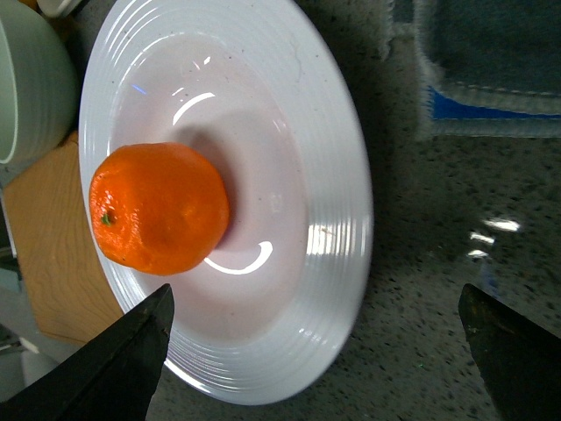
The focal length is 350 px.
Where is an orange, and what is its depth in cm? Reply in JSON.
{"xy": [160, 210], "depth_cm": 16.1}
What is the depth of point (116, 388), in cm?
7.1
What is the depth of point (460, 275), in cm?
13.5
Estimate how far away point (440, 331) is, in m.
0.144
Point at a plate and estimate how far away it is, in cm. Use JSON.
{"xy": [237, 81], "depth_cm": 17.4}
